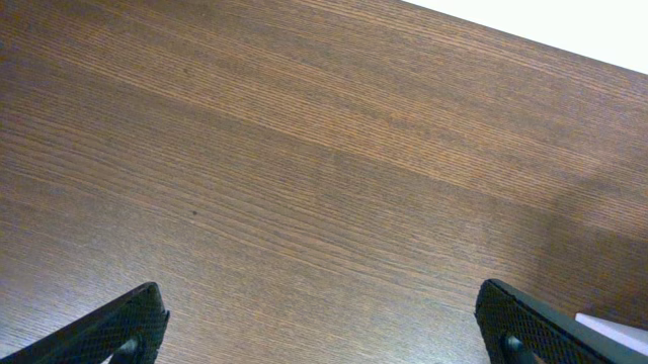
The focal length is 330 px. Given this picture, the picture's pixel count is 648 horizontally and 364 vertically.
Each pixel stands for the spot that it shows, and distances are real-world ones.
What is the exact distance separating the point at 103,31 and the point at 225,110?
13.6cm

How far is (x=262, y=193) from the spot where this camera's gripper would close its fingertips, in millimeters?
205

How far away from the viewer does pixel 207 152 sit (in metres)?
0.294

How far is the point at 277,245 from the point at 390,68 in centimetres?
18.9

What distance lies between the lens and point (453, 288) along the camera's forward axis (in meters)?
0.288

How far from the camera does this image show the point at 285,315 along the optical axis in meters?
0.287

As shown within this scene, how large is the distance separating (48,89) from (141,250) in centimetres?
17.1

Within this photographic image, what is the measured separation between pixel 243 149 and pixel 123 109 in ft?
0.381

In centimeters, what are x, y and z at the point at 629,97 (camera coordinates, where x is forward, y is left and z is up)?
(29.7, -27.8, 7.8)

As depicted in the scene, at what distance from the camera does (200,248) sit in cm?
28.9

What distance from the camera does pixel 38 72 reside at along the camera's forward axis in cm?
29.7

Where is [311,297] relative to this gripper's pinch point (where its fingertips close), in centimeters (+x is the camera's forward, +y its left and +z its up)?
(19.2, 1.1, -6.7)

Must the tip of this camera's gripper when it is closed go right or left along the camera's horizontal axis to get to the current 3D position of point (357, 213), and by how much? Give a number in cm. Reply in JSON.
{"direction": "right", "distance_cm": 3.0}

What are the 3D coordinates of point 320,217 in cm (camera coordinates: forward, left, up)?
(29.1, 0.4, -3.1)

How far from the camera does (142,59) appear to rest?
29.8 cm

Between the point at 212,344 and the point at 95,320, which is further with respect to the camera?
the point at 212,344

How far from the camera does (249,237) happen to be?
0.951 ft

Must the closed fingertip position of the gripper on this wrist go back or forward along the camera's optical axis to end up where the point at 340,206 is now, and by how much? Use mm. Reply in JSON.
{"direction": "forward", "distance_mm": 196}

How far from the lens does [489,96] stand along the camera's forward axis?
0.975ft

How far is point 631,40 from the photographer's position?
283 mm

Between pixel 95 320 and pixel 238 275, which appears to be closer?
pixel 95 320

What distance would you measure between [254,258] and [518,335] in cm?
24.0

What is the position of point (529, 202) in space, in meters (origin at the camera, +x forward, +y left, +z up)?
(0.292, -0.183, -0.018)

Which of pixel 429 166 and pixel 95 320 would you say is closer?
pixel 95 320

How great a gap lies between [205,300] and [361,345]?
143 mm
